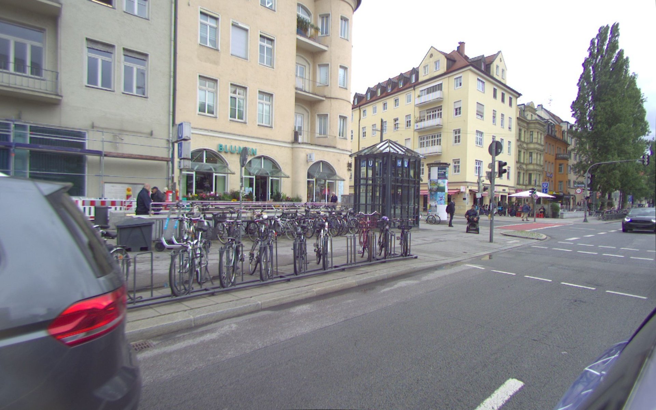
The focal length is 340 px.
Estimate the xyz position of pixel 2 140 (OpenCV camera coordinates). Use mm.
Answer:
(-13448, -2447, 14200)

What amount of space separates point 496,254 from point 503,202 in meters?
39.5

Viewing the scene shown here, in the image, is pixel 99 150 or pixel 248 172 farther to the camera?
pixel 248 172

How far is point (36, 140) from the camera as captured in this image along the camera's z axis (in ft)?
48.9

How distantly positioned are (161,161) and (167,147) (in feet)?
2.77

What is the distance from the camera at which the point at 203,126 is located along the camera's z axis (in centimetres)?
1994

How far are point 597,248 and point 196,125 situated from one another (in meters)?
19.6

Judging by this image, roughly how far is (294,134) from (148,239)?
15.2 m

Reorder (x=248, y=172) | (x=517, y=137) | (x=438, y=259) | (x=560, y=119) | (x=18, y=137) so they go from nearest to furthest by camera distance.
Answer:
(x=438, y=259) < (x=18, y=137) < (x=248, y=172) < (x=517, y=137) < (x=560, y=119)

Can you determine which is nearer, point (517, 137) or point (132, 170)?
point (132, 170)

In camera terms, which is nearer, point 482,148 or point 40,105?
point 40,105

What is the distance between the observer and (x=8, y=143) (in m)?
13.7

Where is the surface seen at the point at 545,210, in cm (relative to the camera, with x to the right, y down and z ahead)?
(2544, 106, 3885)

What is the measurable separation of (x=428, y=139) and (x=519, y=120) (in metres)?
16.7

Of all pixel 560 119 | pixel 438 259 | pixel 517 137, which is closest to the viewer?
pixel 438 259

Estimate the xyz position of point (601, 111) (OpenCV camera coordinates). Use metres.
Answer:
(43.25, -13.35, 52.72)

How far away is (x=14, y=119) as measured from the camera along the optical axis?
14534 millimetres

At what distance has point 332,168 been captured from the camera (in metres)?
25.8

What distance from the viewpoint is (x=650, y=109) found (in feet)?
234

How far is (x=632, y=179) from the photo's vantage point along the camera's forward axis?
59.3 metres

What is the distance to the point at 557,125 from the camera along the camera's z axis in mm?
66298

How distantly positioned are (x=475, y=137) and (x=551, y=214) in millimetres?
12126

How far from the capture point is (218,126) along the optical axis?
810 inches
